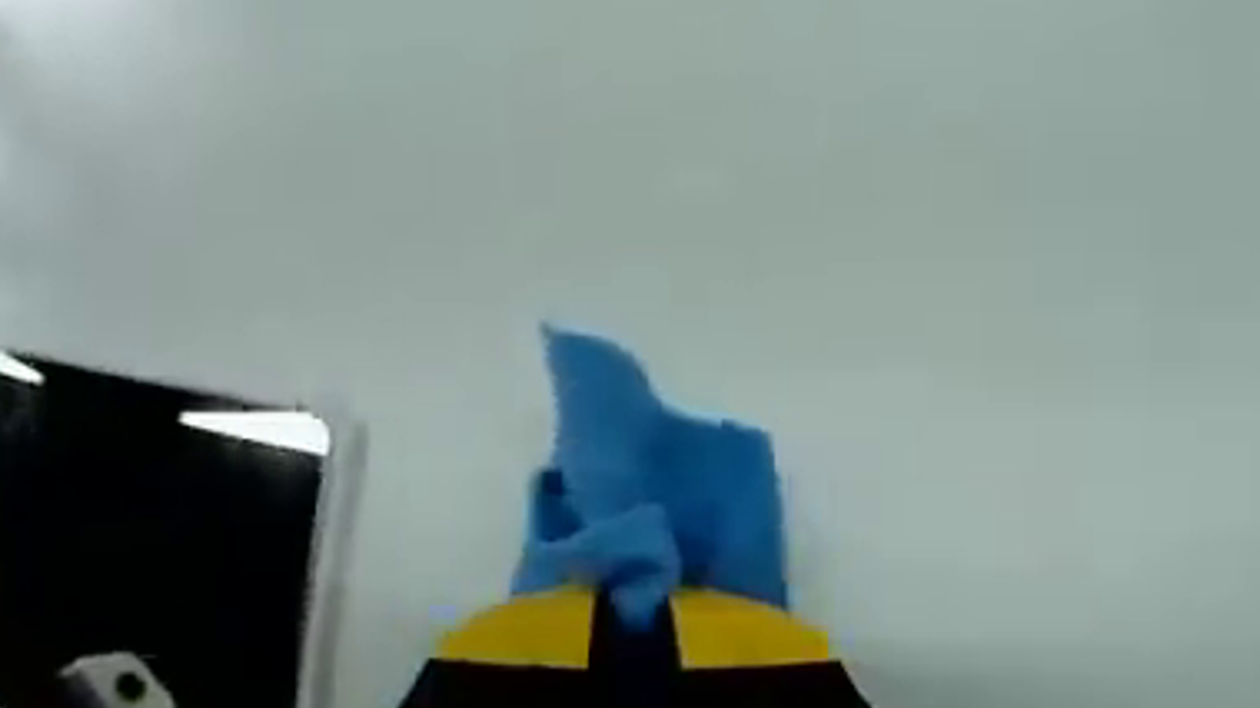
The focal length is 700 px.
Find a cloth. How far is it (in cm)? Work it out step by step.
Pixel: (653, 500)
Edge pixels: (540, 473), (781, 502)
Span in pixels = sqrt((781 - 540)^2 + (502 - 473)^2) = 243 px
Real span: about 4.3 cm
Distance from the camera = focal length * real span / span in pixels = 700 * 4.3 / 243 = 12.4 cm
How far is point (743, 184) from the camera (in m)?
0.199
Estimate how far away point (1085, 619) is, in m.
0.125
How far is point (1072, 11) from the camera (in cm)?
19.9
